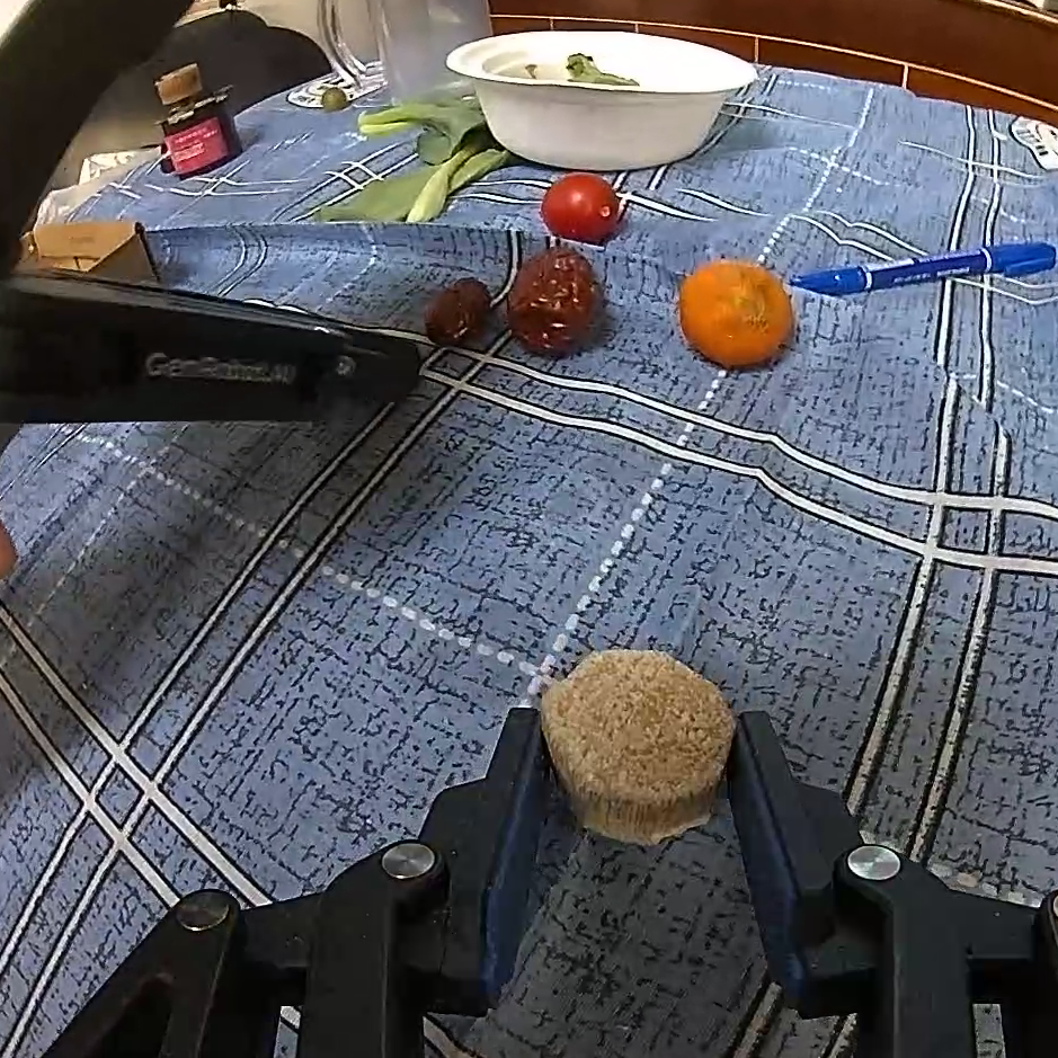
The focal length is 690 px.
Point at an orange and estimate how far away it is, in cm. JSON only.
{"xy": [731, 302], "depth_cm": 18.1}
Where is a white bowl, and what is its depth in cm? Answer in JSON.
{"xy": [550, 119], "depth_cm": 26.2}
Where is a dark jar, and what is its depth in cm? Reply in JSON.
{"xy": [199, 130], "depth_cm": 37.1}
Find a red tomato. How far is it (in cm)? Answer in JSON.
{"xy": [581, 205], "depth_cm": 23.9}
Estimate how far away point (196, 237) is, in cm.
27.5
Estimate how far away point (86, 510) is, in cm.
17.7
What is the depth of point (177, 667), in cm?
14.2
